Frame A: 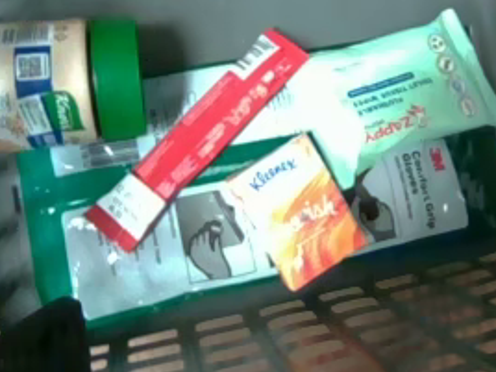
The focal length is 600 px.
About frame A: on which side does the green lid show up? Left
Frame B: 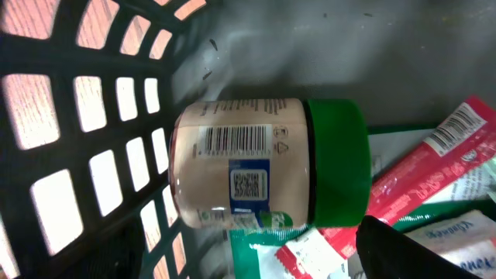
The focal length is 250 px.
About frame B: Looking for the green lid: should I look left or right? Right
